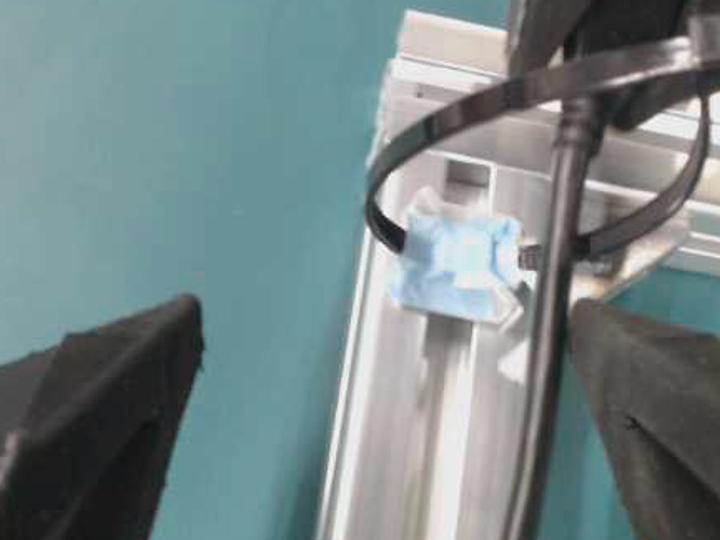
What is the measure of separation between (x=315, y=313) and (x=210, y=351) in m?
0.021

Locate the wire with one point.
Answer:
[547,422]

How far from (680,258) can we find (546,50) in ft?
0.278

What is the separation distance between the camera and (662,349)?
12.3 centimetres

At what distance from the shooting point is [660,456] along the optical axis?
13.0 cm

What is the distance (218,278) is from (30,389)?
0.105 metres

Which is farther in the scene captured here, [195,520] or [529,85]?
[195,520]

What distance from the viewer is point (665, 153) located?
7.74 inches

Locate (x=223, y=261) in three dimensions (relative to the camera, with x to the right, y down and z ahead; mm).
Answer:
(-26, -2, 206)

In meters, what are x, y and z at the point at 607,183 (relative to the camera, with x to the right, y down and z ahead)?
(0.044, -0.015, 0.193)

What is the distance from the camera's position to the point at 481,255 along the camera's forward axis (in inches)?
7.00

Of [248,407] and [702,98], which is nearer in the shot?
[702,98]

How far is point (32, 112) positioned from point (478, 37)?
0.286 feet

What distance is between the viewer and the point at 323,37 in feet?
0.740

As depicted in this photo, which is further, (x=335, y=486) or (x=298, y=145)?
(x=298, y=145)

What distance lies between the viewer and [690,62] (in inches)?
4.63

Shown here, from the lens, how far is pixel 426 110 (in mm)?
196

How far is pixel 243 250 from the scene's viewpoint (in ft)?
0.681
